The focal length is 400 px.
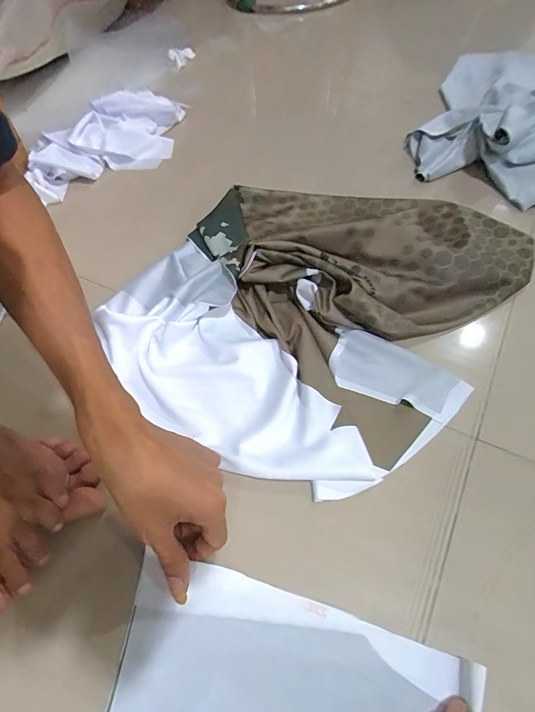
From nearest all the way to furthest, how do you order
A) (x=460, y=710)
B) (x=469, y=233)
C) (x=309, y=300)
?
(x=460, y=710) → (x=309, y=300) → (x=469, y=233)

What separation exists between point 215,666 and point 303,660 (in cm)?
6.4

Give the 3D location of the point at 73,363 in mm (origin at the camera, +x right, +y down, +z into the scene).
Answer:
(-129, 5, 261)

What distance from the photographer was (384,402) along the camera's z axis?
412 millimetres

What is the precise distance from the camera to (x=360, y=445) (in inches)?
14.75

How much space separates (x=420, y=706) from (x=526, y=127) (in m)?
0.773

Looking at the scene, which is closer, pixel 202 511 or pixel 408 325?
pixel 202 511

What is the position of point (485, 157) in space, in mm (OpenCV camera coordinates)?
(345, -314, 657)

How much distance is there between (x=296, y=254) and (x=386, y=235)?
0.345 feet

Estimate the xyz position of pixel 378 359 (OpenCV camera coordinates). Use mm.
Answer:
(117, 4, 432)

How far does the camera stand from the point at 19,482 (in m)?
0.311

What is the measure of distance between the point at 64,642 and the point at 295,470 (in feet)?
0.729

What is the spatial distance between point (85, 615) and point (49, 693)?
5.0 cm

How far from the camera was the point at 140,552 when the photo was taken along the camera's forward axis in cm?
32.9

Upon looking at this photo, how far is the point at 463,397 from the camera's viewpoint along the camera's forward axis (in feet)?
1.335

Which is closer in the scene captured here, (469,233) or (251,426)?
(251,426)

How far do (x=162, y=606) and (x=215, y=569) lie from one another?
0.157 feet

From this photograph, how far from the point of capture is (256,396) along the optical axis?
41.0 centimetres

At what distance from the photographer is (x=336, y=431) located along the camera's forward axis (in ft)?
1.232

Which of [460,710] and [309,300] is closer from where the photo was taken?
[460,710]

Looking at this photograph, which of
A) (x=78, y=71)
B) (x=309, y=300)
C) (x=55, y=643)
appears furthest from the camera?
(x=78, y=71)

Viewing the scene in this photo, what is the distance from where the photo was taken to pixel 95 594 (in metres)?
0.315

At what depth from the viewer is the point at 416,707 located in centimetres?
27.9
